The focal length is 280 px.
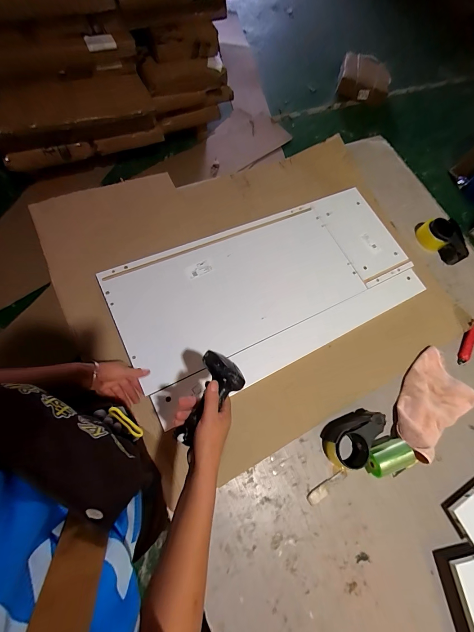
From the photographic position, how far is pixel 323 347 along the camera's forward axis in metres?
0.735

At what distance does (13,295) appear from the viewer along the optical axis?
4.378 feet

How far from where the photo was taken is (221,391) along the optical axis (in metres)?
0.446

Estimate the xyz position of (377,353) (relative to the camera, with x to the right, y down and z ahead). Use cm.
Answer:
(37.9, 10.2, 75.2)

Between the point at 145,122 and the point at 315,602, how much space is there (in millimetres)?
2065

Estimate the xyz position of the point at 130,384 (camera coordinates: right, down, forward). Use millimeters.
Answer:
(-236, 153, 619)

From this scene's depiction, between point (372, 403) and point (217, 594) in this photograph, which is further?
point (372, 403)

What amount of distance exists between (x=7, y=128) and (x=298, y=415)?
4.717 feet

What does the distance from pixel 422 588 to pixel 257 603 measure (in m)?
0.351

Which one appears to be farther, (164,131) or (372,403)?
(164,131)

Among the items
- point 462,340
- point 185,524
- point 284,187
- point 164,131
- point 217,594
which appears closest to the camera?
point 185,524

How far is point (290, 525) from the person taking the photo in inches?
23.83

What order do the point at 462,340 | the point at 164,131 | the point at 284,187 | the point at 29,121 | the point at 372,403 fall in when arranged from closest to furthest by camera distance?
1. the point at 372,403
2. the point at 462,340
3. the point at 284,187
4. the point at 29,121
5. the point at 164,131

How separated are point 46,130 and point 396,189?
141.3cm

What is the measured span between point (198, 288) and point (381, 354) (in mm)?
517

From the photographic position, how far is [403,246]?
89.5 centimetres

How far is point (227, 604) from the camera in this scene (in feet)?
1.783

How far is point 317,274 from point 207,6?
181.1cm

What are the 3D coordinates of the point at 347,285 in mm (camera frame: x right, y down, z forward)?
(312, -86, 790)

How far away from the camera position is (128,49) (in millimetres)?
1301

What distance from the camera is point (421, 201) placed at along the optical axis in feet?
3.320

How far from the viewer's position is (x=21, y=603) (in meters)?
0.161

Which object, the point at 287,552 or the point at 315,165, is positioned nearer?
the point at 287,552
